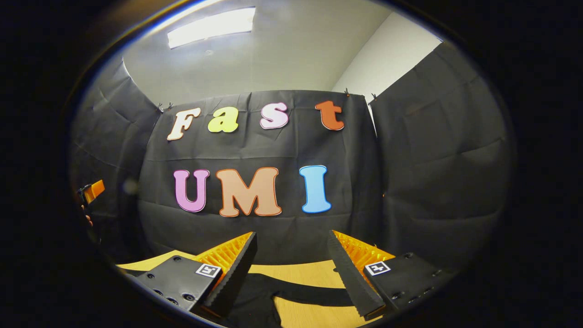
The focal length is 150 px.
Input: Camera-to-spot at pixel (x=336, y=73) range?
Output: I'd estimate 2.20 m.
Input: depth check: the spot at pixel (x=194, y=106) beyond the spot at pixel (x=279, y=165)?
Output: Yep
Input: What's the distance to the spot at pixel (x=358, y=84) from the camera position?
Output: It's roughly 1.65 m from the lens.
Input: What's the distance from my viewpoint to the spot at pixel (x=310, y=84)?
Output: I'd estimate 2.52 m.
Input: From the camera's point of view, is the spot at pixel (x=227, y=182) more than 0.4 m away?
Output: Yep
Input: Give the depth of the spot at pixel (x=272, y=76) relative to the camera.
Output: Around 2.21 m.
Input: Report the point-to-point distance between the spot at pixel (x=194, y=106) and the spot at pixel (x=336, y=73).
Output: Roughly 2.39 m in a straight line.
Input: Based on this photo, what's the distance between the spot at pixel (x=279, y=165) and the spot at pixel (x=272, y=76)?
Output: About 2.24 m.
